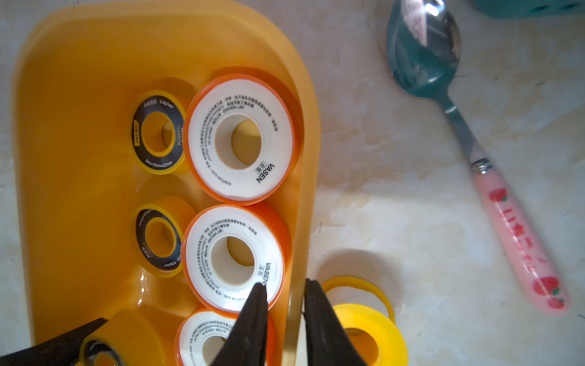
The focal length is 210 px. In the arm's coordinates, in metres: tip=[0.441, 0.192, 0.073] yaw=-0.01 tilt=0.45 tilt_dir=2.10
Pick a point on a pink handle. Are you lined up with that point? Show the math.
Pink handle: at (518, 241)
Where the gripper would land: (287, 294)
Error right in the image ≈ 0.117 m
Error up in the image ≈ 0.018 m
Image right, in the arm's axes = (cos(yaw), sin(yaw)) = (cos(-0.01), sin(-0.01)) = (1.000, -0.010)
Image up, in the arm's axes = (-sin(yaw), cos(yaw)) = (0.010, 1.000)
Move = error right · image right + error up · image up = 0.117 · (1.000, -0.010) + 0.018 · (0.010, 1.000) = (0.117, 0.017) m
Goal = tip + move = (0.441, 0.192) + (0.117, 0.017) = (0.558, 0.209) m
Distance to move = √(0.117² + 0.017²) = 0.118 m
Lined up (within 0.02 m)? 0.118 ≥ 0.02, so no
